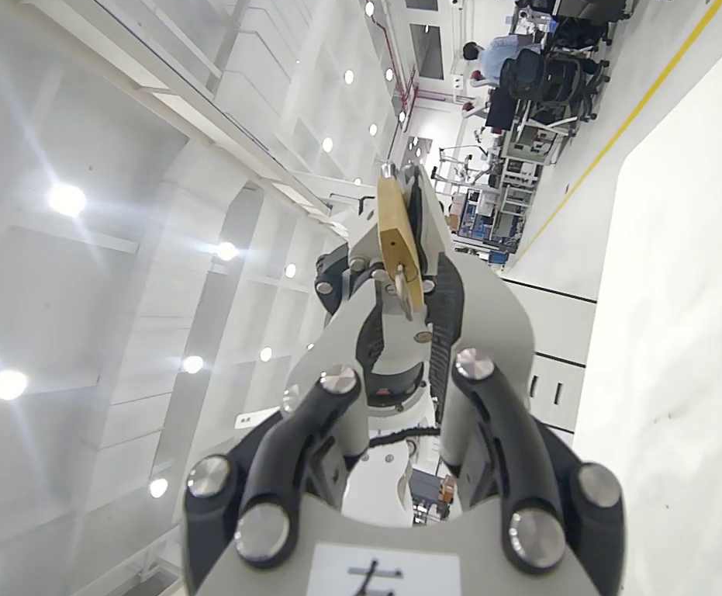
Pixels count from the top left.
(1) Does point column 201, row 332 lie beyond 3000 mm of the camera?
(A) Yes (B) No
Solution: A
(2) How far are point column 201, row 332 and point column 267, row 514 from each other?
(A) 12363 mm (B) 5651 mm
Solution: B
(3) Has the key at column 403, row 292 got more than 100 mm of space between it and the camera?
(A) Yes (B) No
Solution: A
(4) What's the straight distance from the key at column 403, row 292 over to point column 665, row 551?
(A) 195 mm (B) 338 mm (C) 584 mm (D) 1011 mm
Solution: B
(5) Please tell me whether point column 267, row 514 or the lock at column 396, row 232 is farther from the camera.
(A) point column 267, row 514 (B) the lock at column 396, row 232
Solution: B
